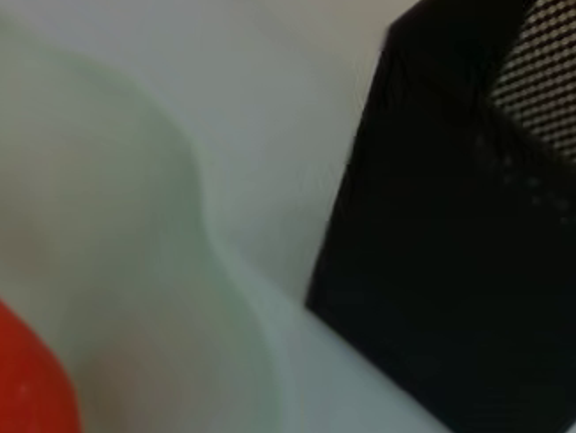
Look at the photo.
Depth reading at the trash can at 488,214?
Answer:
Approximately 21.3 cm
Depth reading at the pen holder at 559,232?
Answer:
Approximately 20.2 cm
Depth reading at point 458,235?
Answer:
Approximately 22.4 cm
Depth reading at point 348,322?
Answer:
Approximately 27.8 cm
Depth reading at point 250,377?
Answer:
Approximately 26.2 cm
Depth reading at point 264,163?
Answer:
Approximately 31.5 cm
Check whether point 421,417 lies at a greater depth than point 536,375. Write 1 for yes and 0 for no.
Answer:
1
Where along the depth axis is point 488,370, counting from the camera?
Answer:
Approximately 24.6 cm
